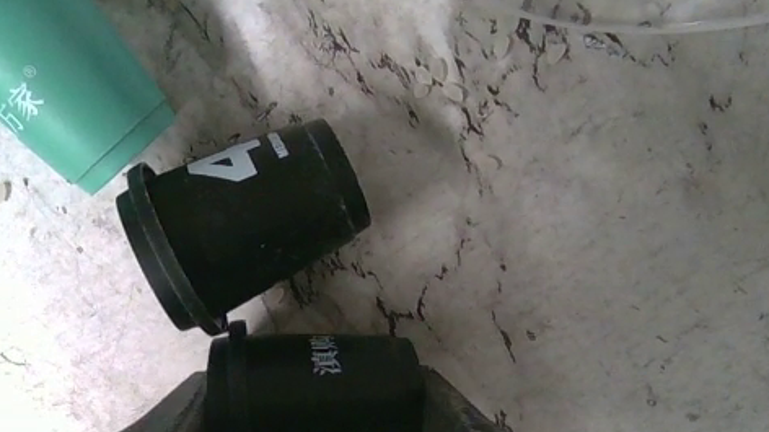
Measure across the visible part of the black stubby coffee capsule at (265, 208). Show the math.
Physical span: about 4.2 cm
Edge pixels: (140, 266), (352, 170)
Apparent span = sqrt((352 - 140)^2 + (266 - 170)^2) = 233 px
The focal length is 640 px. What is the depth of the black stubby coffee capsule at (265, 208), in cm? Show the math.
Depth = focal length * physical span / apparent span = 640 * 4.2 / 233 = 11.5 cm
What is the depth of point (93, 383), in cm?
15.8
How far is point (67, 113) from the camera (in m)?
0.112
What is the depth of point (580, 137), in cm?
13.5
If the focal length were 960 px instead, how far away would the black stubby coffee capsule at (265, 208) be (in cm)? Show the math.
Depth = focal length * physical span / apparent span = 960 * 4.2 / 233 = 17.3 cm
